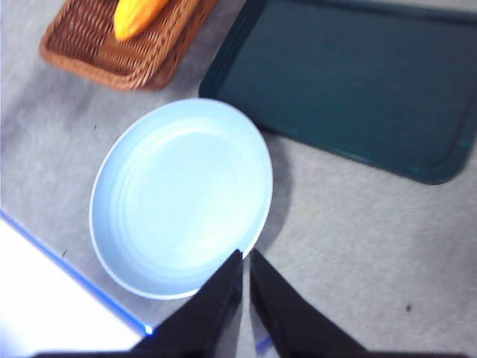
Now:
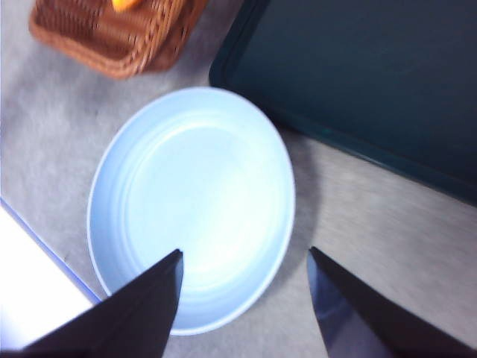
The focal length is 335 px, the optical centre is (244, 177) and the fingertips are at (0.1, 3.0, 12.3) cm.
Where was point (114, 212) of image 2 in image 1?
[113, 208]
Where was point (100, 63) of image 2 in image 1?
[107, 78]
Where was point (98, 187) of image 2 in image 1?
[99, 188]
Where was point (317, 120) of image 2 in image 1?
[288, 122]
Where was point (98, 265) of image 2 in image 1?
[100, 253]
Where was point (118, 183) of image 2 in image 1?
[116, 183]
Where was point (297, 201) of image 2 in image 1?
[274, 186]
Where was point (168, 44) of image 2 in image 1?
[164, 66]
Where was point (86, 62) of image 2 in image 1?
[94, 78]
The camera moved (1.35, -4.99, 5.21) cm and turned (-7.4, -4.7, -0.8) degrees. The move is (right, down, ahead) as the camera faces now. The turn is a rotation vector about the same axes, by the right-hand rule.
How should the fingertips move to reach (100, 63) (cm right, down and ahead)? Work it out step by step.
Same point in image 1: (107, 78)
Lens distortion: small
Without the rotation = (107, 78) rotated by (7.4, 4.7, 0.8) degrees = (134, 31)
Parallax in x = 134 - 100 = 34 px
Pixels from centre = 134 - 244 = -110 px
Depth = (focal length * move right - pixels from centre * move ahead) / parallax = (335 * 1.35 - (-110) * 5.21) / 34 = (452.25 - (-573.1)) / 34 = 1025.35 / 34 = 30.2 cm
Right of the camera = (x - centre x) * depth / focal length = (100 - 244) * 30.2 / 335 = -13.0 cm
Down from the camera = (y - centre y) * depth / focal length = (63 - 177) * 30.2 / 335 = -10.3 cm
Offset = (right, down, depth) - fingertips = (-13.0, -10.3, 30.2) - (0.1, 3.0, 12.3) = (-13.1, -13.3, 17.9) cm
Between the fingers? no
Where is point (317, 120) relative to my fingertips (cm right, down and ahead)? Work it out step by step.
Same point in image 1: (288, 122)
Lens distortion: small
Without the rotation = (288, 122) rotated by (7.4, 4.7, 0.8) degrees = (319, 76)
Parallax in y = 76 - 120 = -44 px
Pixels from centre = 76 - 177 = -101 px
Depth = (focal length * move down - pixels from centre * move ahead) / parallax = (335 * (-4.99) - (-101) * 5.21) / (-44) = (-1671.65 - (-526.21)) / (-44) = -1145.44 / (-44) = 26.0 cm
Right of the camera = (x - centre x) * depth / focal length = (317 - 244) * 26.0 / 335 = 5.7 cm
Down from the camera = (y - centre y) * depth / focal length = (120 - 177) * 26.0 / 335 = -4.4 cm
Offset = (right, down, depth) - fingertips = (5.7, -4.4, 26.0) - (0.1, 3.0, 12.3) = (5.6, -7.4, 13.7) cm
Between the fingers? no
